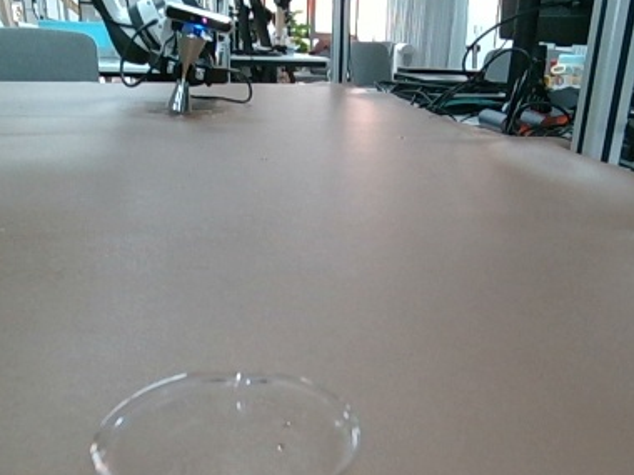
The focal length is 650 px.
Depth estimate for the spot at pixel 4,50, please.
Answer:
246.6 centimeters
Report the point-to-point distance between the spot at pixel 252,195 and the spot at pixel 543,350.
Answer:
32.6 centimeters
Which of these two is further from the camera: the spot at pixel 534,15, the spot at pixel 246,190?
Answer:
The spot at pixel 534,15
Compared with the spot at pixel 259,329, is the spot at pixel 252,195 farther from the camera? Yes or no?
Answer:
Yes
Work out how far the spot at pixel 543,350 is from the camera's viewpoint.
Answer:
29.2 centimeters
